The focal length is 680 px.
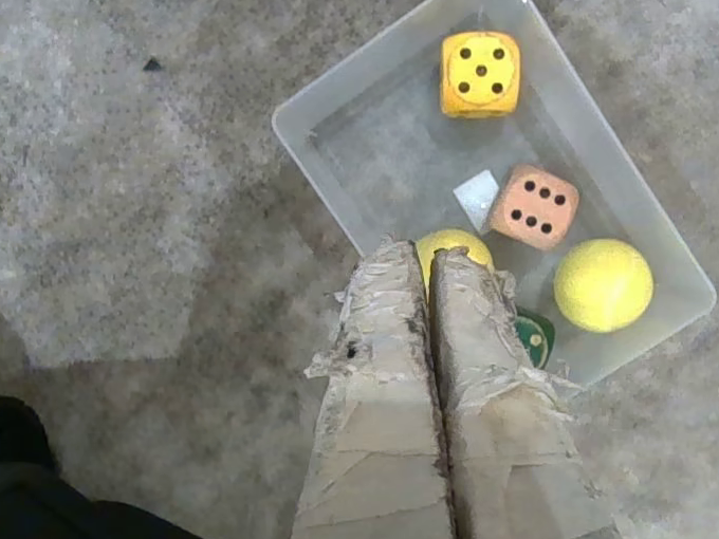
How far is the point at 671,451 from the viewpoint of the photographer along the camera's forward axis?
529 millimetres

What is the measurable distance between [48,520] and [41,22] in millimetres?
382

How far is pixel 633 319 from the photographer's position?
46.7cm

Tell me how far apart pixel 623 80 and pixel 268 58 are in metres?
0.265

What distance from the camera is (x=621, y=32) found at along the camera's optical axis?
505mm

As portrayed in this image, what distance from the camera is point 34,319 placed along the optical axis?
1.811 ft

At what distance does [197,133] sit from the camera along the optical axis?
1.745ft

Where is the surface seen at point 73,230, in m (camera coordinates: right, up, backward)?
(-0.228, 0.030, -0.544)

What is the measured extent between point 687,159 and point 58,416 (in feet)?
1.763

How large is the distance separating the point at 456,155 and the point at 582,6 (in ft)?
0.460

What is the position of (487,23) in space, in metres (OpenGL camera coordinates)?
(0.088, 0.168, -0.477)

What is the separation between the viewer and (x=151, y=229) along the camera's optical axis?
54.0 cm

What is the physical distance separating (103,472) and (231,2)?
15.34 inches

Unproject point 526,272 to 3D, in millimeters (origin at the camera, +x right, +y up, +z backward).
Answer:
(126, -3, -519)

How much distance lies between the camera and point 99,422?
1.820ft

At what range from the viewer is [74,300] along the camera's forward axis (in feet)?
1.799

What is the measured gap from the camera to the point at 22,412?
1.709ft

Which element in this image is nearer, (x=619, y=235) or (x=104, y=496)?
(x=619, y=235)

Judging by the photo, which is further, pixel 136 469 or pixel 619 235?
pixel 136 469

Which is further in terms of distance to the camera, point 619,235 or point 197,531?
point 197,531

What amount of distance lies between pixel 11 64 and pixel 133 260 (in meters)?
0.178
